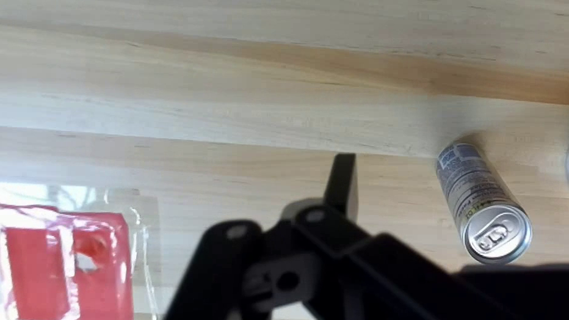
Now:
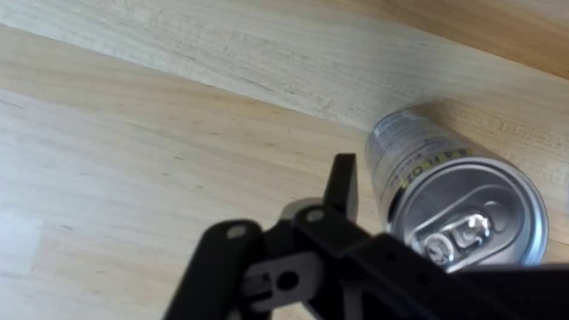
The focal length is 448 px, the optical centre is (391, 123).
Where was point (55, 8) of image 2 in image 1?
[253, 129]
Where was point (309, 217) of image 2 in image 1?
on the gripper
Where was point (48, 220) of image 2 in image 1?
hidden
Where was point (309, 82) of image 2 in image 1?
[396, 138]
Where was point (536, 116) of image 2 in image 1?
[537, 129]
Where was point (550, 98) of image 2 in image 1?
[544, 117]
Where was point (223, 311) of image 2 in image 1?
on the gripper
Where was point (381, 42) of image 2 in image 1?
[434, 107]
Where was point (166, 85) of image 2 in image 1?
[318, 156]
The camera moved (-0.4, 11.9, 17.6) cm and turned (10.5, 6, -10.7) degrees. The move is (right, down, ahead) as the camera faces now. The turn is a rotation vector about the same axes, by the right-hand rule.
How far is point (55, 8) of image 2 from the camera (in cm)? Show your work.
Same point in image 1: (253, 129)
Lens distortion: small
Corrected for the turn = (253, 129) rotated by (-10.5, -6, 10.7) degrees = (191, 182)
Parallax in y = 182 - 8 = 174 px
Pixels from centre = 182 - 123 = 59 px
Depth = (focal length · move down - pixels from centre · move ahead) / parallax = (448 · 11.9 - 59 · 17.6) / 174 = (5331.2 - 1038.4) / 174 = 4292.8 / 174 = 24.7 cm
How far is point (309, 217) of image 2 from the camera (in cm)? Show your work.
Same point in image 1: it moves with the camera, so can't triangulate
Depth by eye ≈ 11.5 cm
